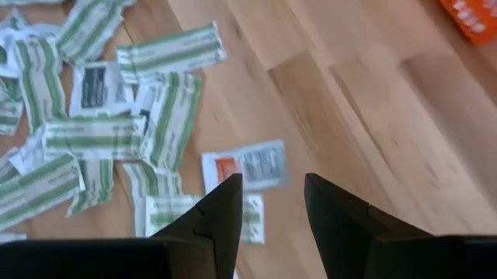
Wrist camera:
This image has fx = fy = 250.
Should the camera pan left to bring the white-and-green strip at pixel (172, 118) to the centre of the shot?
yes

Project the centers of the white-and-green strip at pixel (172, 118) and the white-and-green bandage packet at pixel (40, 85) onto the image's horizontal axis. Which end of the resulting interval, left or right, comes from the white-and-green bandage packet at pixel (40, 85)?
left

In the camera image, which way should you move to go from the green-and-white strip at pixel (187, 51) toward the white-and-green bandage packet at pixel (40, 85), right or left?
left

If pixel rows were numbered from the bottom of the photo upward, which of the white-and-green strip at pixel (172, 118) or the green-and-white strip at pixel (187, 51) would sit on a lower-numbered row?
the white-and-green strip

